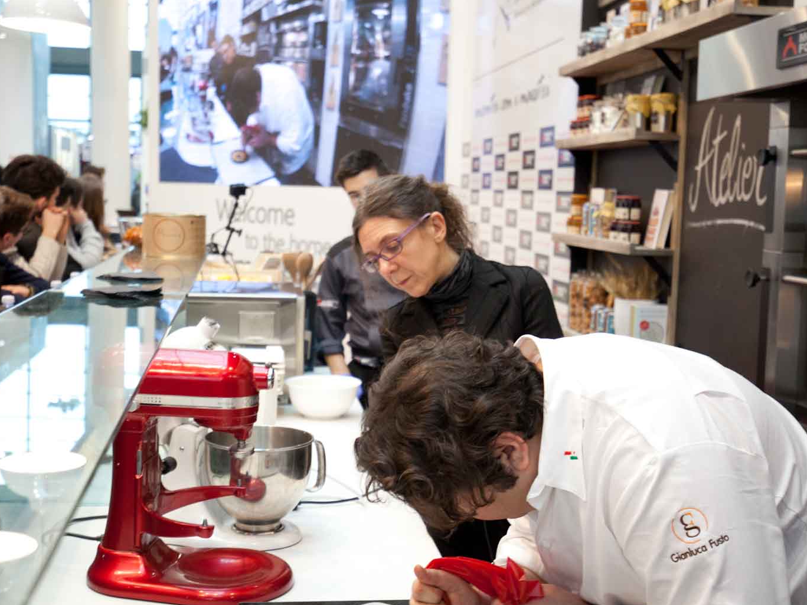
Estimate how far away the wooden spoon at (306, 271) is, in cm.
506.6
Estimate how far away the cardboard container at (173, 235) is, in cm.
431.2
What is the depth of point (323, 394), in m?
3.197
